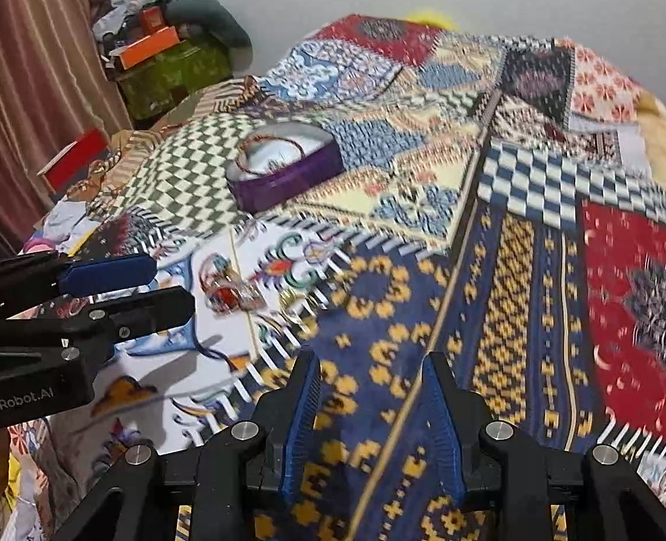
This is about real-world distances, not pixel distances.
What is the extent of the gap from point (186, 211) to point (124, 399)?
0.225 meters

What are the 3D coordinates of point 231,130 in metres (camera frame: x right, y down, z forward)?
(-0.121, -0.164, 0.391)

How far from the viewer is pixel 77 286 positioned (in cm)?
15.1

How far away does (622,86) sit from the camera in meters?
0.409

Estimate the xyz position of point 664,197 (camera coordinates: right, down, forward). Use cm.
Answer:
(36.1, -8.4, 26.3)

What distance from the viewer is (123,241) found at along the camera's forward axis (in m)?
0.294

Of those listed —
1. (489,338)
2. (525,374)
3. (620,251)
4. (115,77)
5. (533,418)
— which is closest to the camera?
(533,418)

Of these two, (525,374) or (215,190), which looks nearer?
(525,374)

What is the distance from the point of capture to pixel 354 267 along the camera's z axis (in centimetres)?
20.1

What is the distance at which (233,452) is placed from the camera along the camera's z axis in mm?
71

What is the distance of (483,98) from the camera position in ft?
1.307

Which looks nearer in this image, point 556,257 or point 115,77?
point 556,257

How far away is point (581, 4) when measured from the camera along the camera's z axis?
786mm

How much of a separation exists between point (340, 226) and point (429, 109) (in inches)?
9.17

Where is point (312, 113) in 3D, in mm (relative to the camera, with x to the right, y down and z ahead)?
(-28, -193, 415)

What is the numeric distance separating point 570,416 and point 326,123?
344mm

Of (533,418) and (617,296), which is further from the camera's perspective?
(617,296)

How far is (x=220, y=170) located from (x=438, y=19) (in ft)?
4.170

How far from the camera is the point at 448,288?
0.185 metres

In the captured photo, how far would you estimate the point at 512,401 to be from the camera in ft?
0.428

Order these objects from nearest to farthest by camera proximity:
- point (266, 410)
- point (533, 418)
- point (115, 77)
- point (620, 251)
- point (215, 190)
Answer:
point (266, 410)
point (533, 418)
point (620, 251)
point (215, 190)
point (115, 77)

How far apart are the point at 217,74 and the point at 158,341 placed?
70.82 inches

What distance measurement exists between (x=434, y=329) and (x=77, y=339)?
156 millimetres
